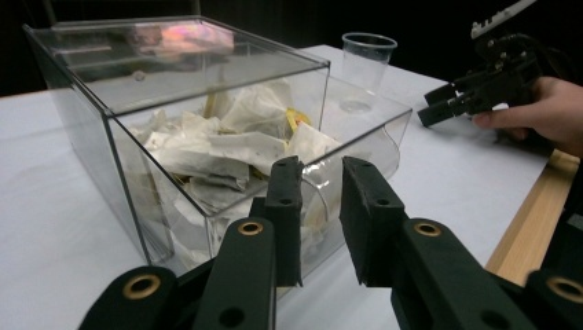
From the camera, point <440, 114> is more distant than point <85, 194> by 0.14 m.
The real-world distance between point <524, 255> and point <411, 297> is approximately 0.24 m.
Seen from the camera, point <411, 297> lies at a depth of 0.07 m.
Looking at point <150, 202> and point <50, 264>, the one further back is point <50, 264>.
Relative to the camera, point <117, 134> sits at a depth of 0.13 m.
